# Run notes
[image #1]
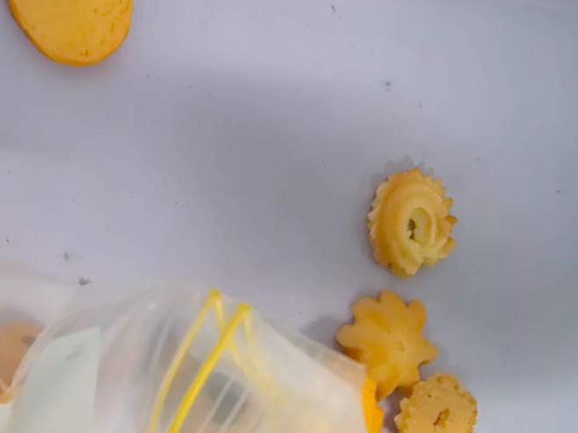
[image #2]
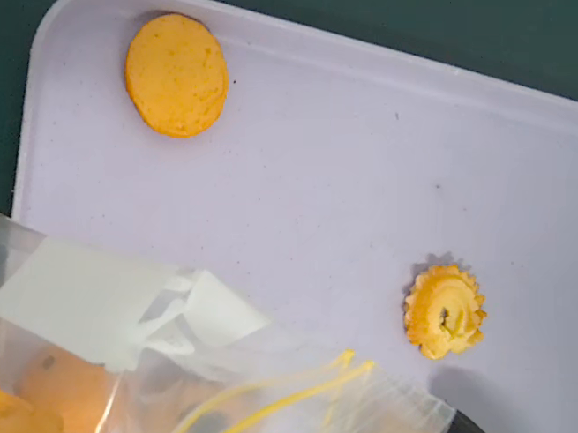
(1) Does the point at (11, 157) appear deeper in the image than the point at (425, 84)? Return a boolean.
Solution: False
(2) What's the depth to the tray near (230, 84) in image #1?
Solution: Roughly 0.226 metres.
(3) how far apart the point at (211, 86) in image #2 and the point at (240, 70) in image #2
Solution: Approximately 0.018 metres.
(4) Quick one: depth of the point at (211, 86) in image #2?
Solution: The point at (211, 86) in image #2 sits about 0.243 metres away.
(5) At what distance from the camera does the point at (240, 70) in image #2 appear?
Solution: About 0.256 metres from the camera.
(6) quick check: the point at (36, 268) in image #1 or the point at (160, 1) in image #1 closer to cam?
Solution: Should be the point at (36, 268) in image #1.
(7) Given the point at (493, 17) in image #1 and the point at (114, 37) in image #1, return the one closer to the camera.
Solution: Should be the point at (114, 37) in image #1.
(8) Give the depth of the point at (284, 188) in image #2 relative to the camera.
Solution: I'd estimate 0.261 metres.
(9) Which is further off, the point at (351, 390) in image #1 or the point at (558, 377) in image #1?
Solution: The point at (558, 377) in image #1 sits farther back.
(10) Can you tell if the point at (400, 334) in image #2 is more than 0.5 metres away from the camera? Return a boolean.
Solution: False
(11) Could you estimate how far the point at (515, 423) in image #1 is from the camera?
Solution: Its depth is about 0.289 metres.
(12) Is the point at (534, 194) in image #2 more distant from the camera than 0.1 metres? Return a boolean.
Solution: True
